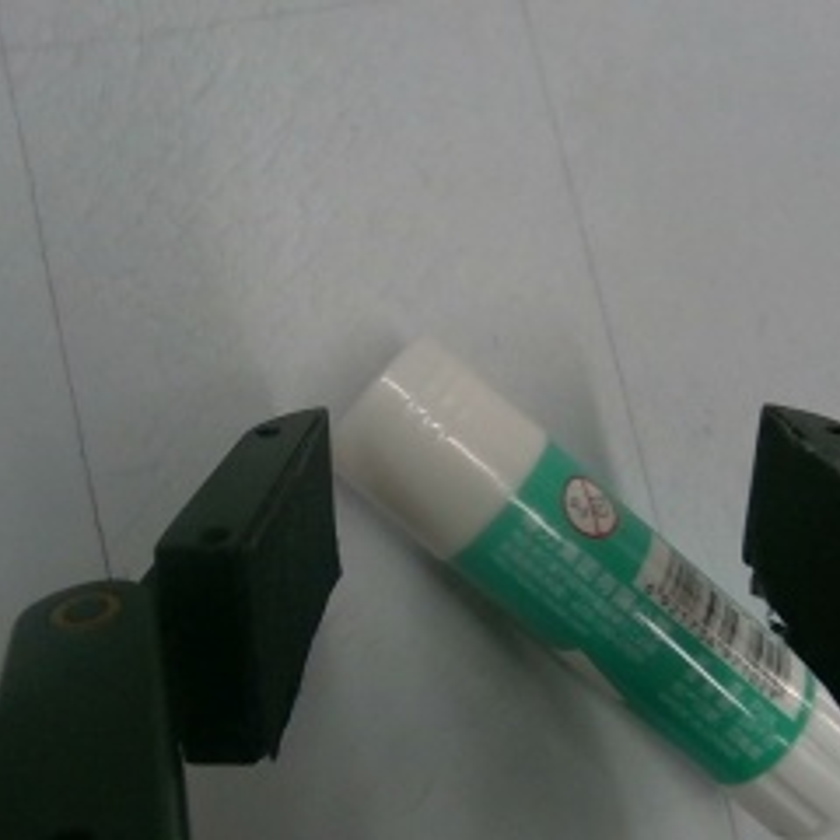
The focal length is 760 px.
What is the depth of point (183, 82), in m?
0.13
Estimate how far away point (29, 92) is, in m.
0.13
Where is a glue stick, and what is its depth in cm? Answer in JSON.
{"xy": [446, 456], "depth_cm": 11.3}
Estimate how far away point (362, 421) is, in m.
0.11
